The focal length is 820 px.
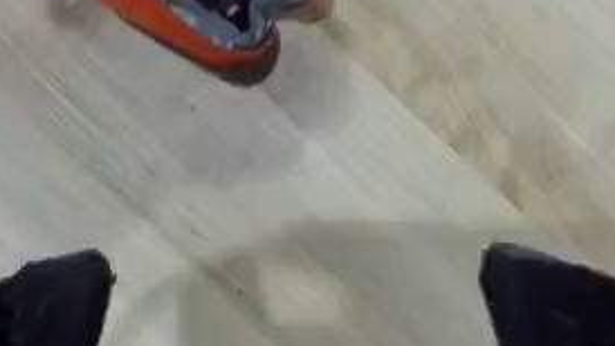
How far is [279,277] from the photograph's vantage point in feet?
1.39

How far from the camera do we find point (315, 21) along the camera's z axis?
1.413 ft

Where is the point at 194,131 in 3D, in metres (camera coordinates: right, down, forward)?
(-0.059, -0.021, 0.426)

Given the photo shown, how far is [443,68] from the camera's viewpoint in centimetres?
43.3

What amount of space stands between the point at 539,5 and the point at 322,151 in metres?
0.14

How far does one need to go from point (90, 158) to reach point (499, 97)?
215 mm

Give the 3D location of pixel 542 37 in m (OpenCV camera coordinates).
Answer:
(0.123, -0.071, 0.437)

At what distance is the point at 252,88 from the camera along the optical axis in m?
0.43

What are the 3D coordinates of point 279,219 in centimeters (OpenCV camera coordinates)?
(-1.5, 2.4, 42.6)

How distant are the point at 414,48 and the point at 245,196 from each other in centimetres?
11.7

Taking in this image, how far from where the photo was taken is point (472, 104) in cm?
43.3

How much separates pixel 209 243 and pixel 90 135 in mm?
83

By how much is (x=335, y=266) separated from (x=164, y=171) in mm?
101

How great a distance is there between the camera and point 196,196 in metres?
0.42

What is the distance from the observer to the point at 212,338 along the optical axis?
0.42 meters

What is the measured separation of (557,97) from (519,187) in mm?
51

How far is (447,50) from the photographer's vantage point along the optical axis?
0.43 metres

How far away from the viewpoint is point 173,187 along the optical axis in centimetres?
42.4
